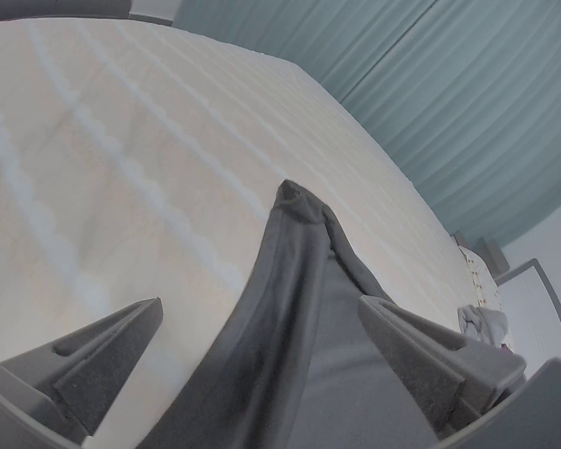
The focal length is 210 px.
Comparing how far the point at 194,162 and the point at 303,51 are from the camera, the nearer is the point at 194,162.
Comparing how far the point at 357,95 and the point at 335,370 are from the camera, the nearer is the point at 335,370.
Comparing how far the point at 82,243 and the point at 184,27 are from the camera, the nearer is the point at 82,243.
From the lens, the point at 210,220 is about 16.7 cm away.
